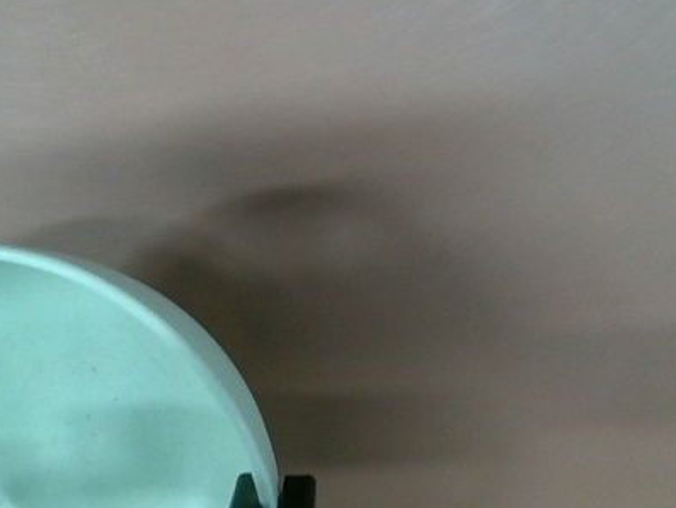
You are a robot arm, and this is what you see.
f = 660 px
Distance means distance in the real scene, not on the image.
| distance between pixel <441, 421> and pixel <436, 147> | 8.8 centimetres. |
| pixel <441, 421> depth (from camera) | 21.3 centimetres. |
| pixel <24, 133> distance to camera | 20.3 centimetres. |
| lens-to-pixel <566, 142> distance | 18.1 centimetres. |
